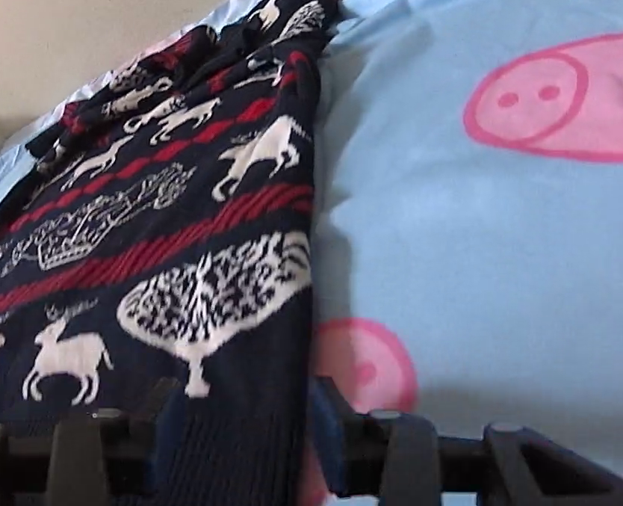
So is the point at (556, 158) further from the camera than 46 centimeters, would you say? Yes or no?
no
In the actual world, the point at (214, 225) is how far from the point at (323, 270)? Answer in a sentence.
The distance separating the point at (214, 225) and the point at (323, 270) is roughly 6.6 centimeters.
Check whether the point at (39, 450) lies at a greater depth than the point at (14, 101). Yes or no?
no
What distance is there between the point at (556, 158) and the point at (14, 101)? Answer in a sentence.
The vector from the point at (556, 158) to the point at (14, 101) has a length of 79.0 centimeters.
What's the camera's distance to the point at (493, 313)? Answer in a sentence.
From where the picture was taken, the point at (493, 313) is about 16.3 centimeters away.
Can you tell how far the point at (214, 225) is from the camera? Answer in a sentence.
The camera is separated from the point at (214, 225) by 25.0 centimeters.
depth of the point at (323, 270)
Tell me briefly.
The point at (323, 270) sits 21.0 centimeters from the camera.
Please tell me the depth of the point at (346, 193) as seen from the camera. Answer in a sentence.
The range from the camera to the point at (346, 193) is 23.6 centimeters.
